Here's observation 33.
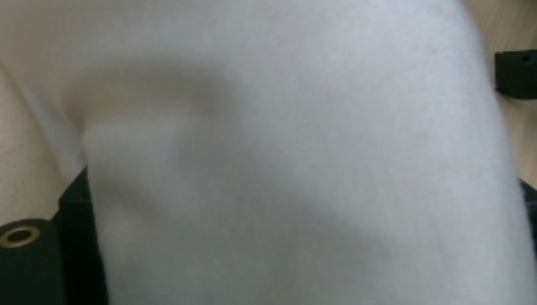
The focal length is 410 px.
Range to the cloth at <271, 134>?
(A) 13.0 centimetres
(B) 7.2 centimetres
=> B
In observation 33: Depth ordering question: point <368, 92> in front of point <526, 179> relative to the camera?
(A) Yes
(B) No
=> A
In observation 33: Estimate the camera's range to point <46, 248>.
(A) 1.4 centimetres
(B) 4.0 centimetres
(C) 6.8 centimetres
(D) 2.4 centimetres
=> C
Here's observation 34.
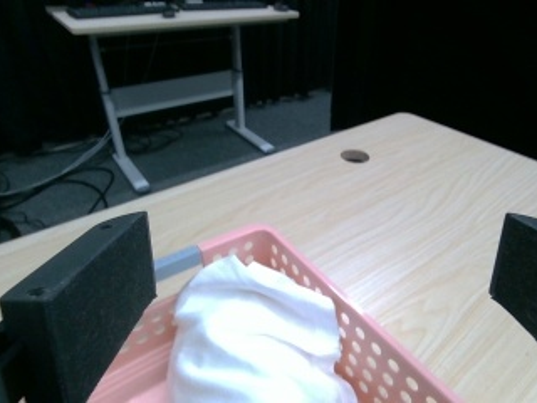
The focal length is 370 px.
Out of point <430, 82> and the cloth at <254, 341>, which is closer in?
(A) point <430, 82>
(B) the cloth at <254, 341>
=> B
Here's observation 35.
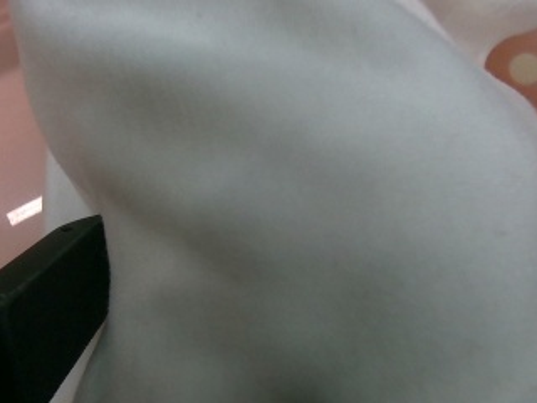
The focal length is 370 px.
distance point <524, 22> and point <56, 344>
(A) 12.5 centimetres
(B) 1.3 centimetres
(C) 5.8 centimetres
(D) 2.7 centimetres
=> A
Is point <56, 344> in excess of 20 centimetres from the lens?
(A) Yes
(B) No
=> B
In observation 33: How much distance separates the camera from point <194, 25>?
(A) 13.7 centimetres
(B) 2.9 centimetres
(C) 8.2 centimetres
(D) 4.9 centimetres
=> C
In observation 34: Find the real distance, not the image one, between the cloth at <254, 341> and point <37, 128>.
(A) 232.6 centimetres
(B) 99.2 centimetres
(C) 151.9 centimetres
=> A
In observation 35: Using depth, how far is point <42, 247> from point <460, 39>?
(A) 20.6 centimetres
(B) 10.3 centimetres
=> B
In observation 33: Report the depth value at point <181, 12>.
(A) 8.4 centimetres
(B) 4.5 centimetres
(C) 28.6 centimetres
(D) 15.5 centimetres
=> A
